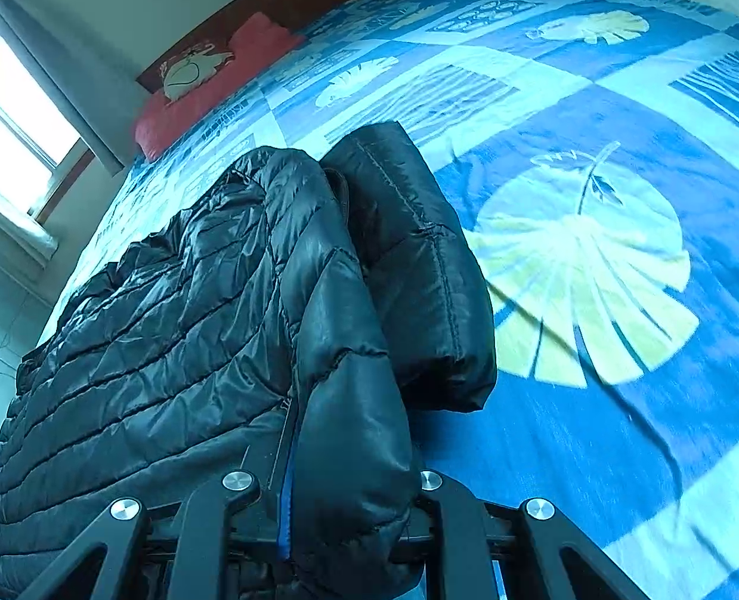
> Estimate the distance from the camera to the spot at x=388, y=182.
The range from the camera to the spot at x=388, y=182 is 157 mm.
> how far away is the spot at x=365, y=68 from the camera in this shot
The distance from the camera to the spot at x=365, y=68 is 455 mm.
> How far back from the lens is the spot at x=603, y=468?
From where the picture was taken, the spot at x=603, y=468 is about 90 mm away.
